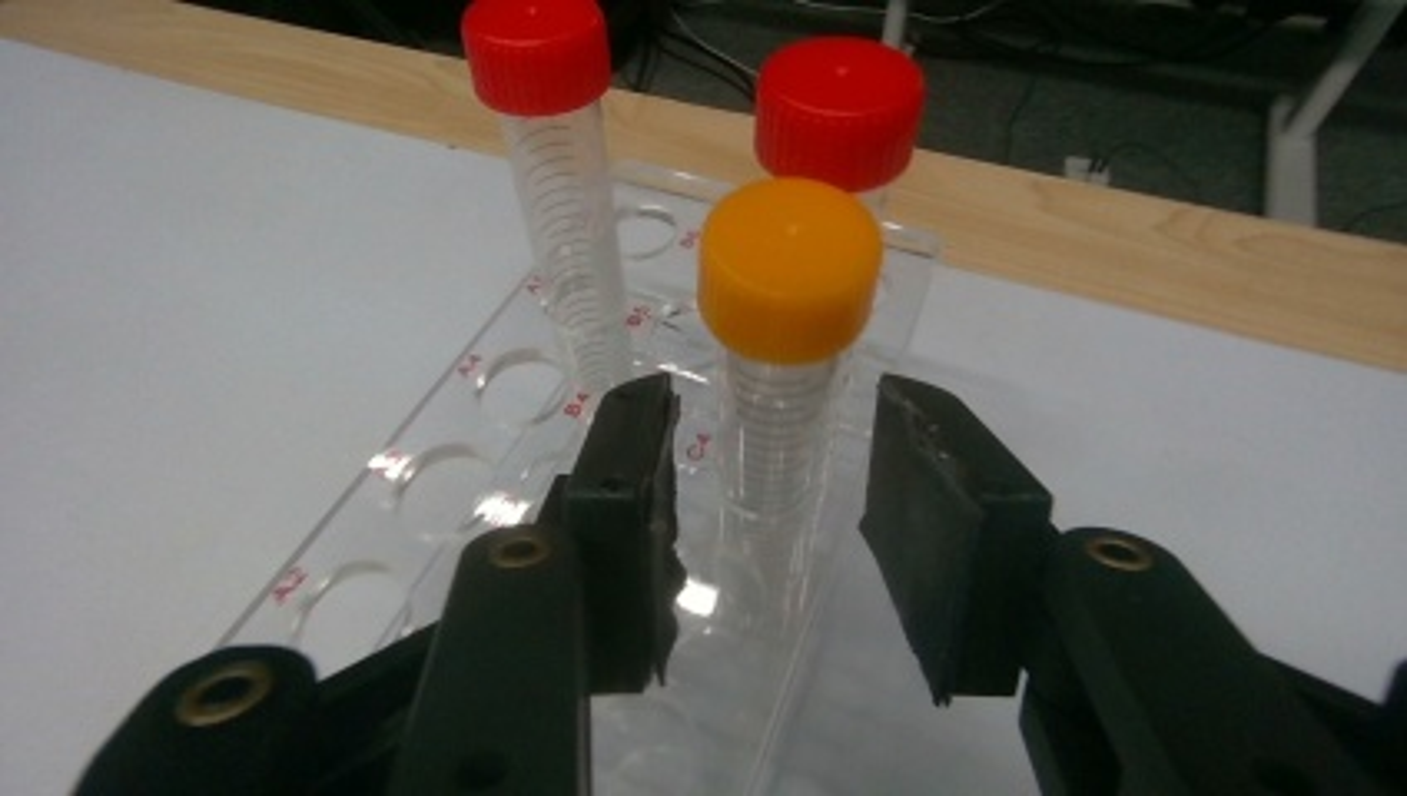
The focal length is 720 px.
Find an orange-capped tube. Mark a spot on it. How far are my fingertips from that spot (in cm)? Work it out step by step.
Where the fingertips would meet: pixel (759, 439), depth ≈ 11.2 cm
Orange-capped tube: pixel (788, 243), depth ≈ 8.0 cm
Forward = object depth - fingertip depth = 8.0 - 11.2 = -3.2 cm
Right of the fingertips ≈ 0.1 cm
Down from the fingertips ≈ -2.4 cm
Distance = √(forward² + right² + down²) = √((-3.2)² + 0.1² + (-2.4)²) = 4.0 cm
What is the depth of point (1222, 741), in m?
0.048
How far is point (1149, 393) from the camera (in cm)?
21.8
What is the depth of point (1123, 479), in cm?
20.0
